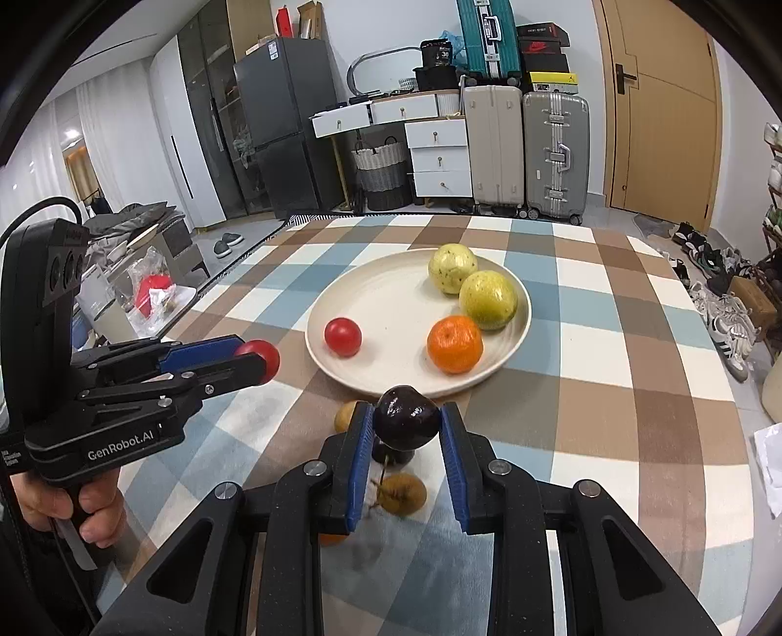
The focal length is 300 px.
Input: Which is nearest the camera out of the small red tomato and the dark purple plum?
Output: dark purple plum
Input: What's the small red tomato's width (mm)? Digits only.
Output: 38
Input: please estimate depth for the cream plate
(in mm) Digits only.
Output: 331
